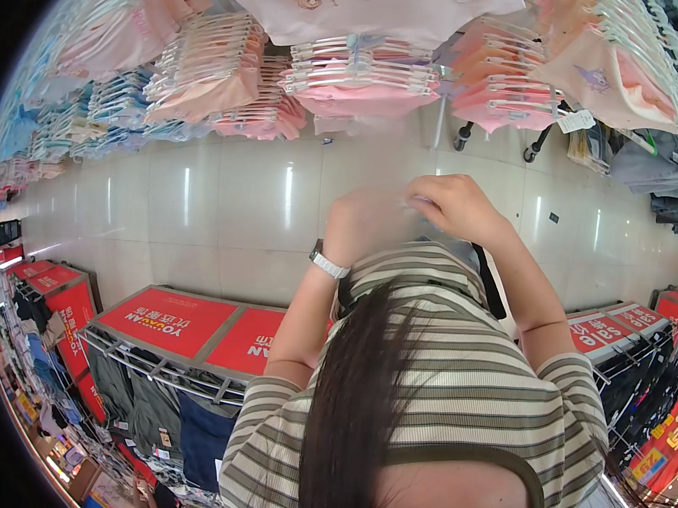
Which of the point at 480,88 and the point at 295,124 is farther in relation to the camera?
the point at 295,124

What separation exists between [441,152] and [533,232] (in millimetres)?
854

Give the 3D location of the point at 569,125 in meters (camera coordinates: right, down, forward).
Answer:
(0.408, -0.236, 0.289)

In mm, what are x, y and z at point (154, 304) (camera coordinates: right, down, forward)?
(-1057, 286, 1191)

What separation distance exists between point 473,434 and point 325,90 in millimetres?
550

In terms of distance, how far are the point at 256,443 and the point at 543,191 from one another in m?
1.893

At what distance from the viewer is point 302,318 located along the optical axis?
0.365 meters

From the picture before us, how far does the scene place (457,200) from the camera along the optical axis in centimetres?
26.1

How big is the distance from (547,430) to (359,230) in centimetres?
30.2

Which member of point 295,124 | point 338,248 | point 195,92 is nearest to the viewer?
point 338,248

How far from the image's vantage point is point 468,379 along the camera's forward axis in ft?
0.599

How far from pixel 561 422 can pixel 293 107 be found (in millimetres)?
982

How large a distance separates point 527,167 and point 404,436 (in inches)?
67.97

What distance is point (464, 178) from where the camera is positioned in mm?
271

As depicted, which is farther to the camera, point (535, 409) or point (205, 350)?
point (205, 350)

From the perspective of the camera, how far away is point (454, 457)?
13.1 cm

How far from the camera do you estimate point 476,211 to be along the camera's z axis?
0.259m

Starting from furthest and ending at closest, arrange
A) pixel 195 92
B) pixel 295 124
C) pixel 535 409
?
1. pixel 295 124
2. pixel 195 92
3. pixel 535 409

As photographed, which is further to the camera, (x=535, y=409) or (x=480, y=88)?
(x=480, y=88)

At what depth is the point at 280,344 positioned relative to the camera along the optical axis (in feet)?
1.261

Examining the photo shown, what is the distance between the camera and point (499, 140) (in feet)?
4.002

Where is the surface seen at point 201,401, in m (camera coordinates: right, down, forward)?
(-0.472, 0.481, 0.673)

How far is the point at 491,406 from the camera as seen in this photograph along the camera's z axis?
159mm
